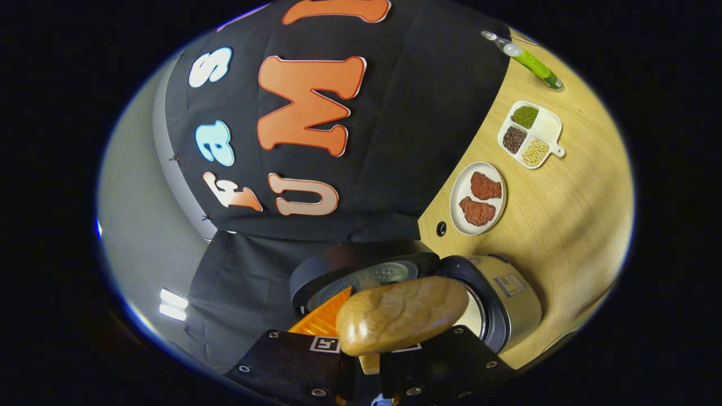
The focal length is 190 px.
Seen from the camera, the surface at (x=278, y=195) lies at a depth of 69.8 cm.
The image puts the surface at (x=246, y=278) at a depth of 87.4 cm.
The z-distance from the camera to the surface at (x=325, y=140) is 51.8 cm.
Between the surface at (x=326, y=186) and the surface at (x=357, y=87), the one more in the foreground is the surface at (x=357, y=87).
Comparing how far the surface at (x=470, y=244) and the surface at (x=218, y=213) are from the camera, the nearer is the surface at (x=470, y=244).
